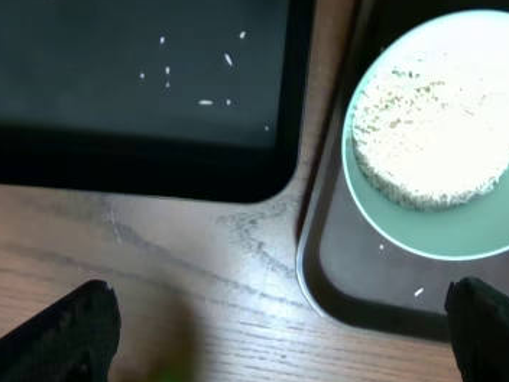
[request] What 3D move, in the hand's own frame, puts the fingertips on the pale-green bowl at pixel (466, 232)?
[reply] right 100 millimetres, down 81 millimetres, forward 130 millimetres
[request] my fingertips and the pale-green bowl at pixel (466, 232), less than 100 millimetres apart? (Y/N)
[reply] N
